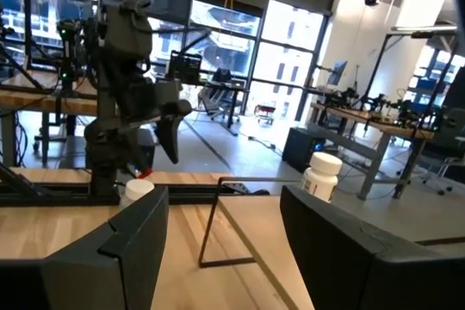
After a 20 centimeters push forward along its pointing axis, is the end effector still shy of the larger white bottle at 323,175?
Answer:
Yes
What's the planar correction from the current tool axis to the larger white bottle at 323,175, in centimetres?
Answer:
The gripper should go 16.1 centimeters to the right and 11.8 centimeters down.
